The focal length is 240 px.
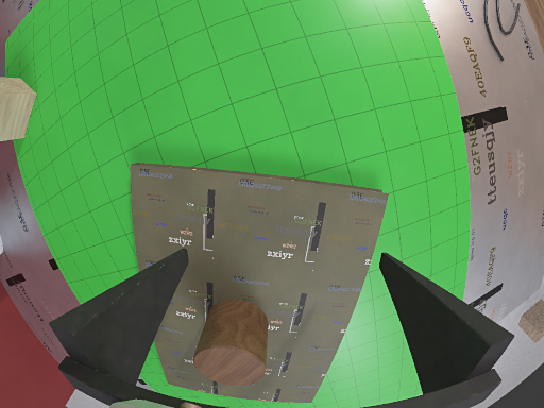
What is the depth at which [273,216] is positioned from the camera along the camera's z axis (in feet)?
0.486

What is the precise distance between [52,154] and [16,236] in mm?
152

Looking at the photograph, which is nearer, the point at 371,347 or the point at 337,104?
the point at 337,104

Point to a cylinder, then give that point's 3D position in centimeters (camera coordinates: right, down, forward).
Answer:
(233, 343), at (-2.3, 8.2, 12.5)

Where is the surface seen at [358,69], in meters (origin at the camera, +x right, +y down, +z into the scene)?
(0.055, -0.086, 0.131)

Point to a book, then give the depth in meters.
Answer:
[257, 262], 0.158 meters

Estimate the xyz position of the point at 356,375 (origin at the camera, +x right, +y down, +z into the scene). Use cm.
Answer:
(9.5, 19.2, 21.2)

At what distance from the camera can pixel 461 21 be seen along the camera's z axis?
0.366ft

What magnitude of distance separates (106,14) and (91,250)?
0.203 meters

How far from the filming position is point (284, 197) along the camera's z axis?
0.474ft

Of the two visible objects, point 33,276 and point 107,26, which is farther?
point 33,276

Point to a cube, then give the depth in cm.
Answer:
[19, 111], 12.0 cm

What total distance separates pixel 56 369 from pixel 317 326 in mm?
578

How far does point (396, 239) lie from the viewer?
0.535 feet

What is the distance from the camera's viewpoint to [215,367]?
12.8 centimetres

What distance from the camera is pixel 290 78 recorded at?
135 millimetres

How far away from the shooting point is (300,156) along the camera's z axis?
148mm

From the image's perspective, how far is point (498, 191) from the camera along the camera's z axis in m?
0.150

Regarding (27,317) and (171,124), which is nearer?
(171,124)

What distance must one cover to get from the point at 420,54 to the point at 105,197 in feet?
0.844
